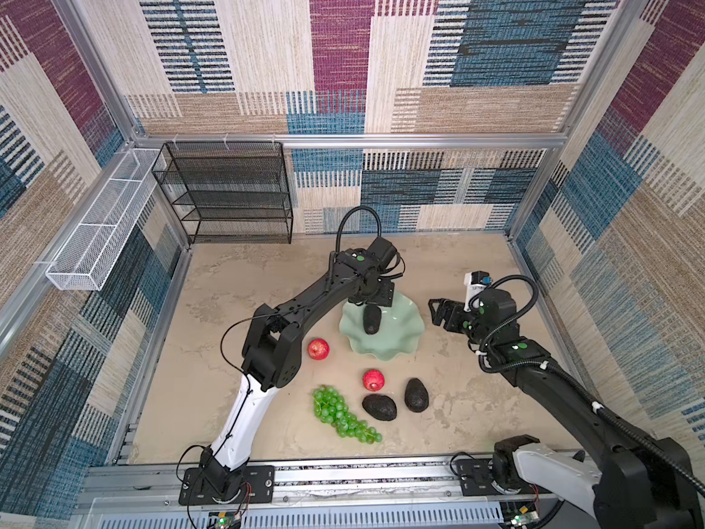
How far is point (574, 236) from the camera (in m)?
0.959
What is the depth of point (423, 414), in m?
0.846
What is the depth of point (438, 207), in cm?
119.4
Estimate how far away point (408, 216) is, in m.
1.227
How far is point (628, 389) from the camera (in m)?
0.786
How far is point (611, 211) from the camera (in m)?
0.823
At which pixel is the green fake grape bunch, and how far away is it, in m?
(330, 408), 0.812 m
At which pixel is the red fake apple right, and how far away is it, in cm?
(374, 380), 84.7 cm
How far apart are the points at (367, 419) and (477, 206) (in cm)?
80.4
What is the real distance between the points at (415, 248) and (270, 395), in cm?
77.9
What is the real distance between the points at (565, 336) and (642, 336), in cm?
26.8
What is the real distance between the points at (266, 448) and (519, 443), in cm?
54.7
